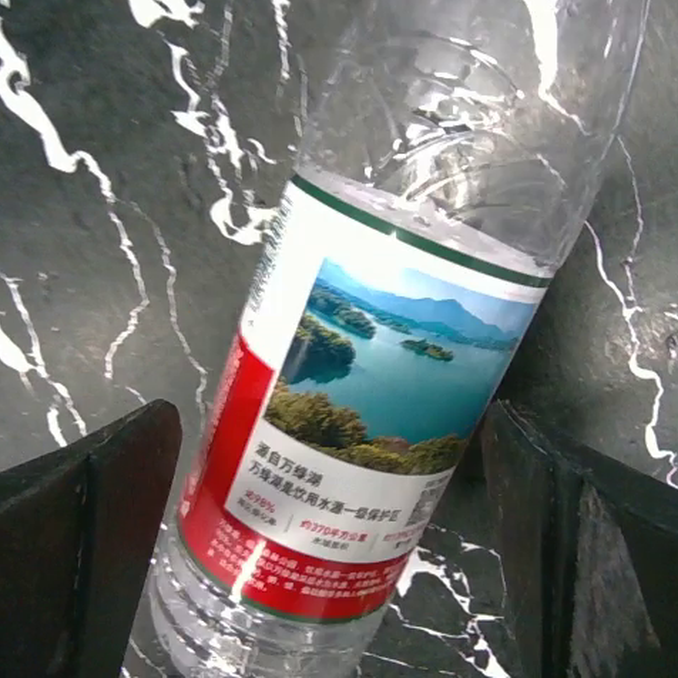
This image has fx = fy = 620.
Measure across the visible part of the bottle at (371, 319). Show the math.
Physical size ≈ 5.5 cm
Edges: (255, 277), (504, 367)
Apparent size = √((504 − 255)² + (367 − 277)²) = 265 px
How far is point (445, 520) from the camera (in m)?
0.19
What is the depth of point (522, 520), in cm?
11.4
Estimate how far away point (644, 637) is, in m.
0.07
